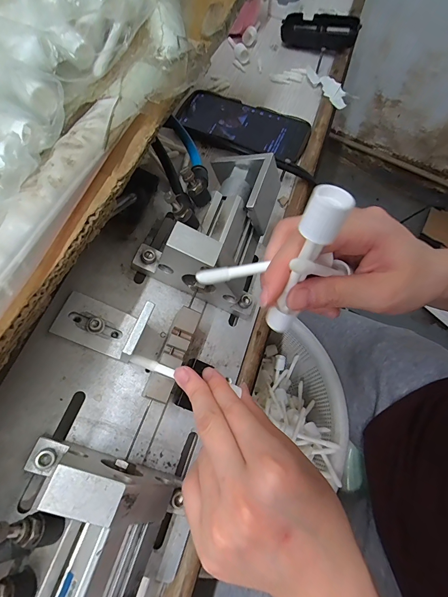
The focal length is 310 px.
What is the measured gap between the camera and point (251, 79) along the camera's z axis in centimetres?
45.4

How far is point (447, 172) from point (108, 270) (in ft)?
4.676

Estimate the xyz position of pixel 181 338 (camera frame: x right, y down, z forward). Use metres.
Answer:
(-0.031, 0.029, 0.226)

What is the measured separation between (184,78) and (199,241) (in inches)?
4.64

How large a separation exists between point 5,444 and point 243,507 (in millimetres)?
165

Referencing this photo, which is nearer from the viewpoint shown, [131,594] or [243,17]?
[131,594]

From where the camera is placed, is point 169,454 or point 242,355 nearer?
point 169,454

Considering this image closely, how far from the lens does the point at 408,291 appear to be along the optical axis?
0.182 m

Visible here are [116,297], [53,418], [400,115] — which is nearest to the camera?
[53,418]

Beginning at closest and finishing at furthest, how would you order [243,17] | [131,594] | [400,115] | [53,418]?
[131,594] → [53,418] → [243,17] → [400,115]

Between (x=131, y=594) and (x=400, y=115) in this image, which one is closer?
(x=131, y=594)

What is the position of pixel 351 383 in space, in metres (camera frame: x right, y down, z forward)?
(0.179, 0.120, 0.433)

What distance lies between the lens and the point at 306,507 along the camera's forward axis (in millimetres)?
149

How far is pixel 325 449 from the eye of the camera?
41.1 centimetres

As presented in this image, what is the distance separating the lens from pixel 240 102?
1.364 feet

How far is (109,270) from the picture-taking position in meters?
0.256

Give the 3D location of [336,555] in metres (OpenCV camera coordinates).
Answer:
(0.057, 0.130, 0.155)

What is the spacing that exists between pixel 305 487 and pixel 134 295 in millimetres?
182

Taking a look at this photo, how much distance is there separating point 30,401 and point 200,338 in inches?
5.12

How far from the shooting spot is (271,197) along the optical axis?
272mm

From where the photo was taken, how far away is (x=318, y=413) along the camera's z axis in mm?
475

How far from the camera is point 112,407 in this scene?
22.8 cm

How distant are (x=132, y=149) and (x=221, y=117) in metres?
0.248
